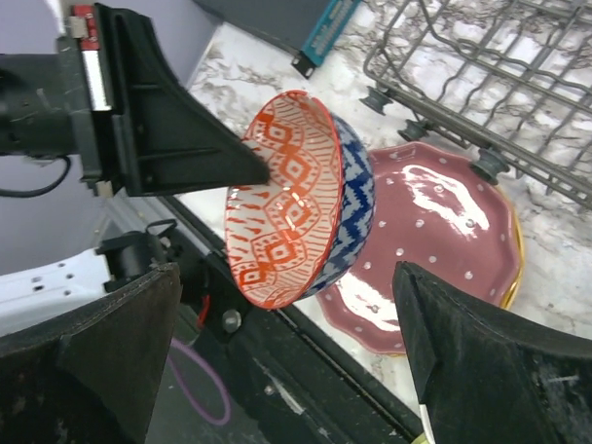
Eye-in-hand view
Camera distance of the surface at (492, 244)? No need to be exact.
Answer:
Approximately 32 centimeters.
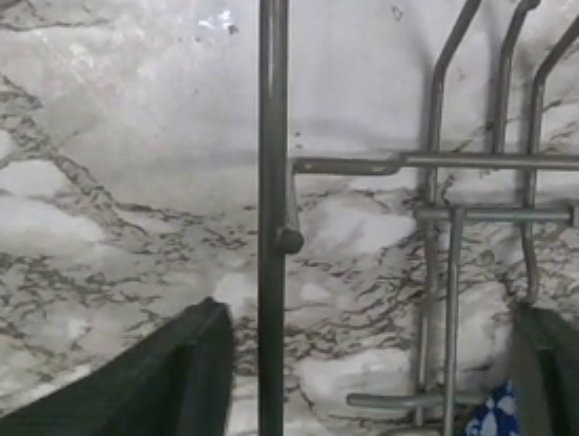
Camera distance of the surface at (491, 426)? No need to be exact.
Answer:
Approximately 23 centimeters.
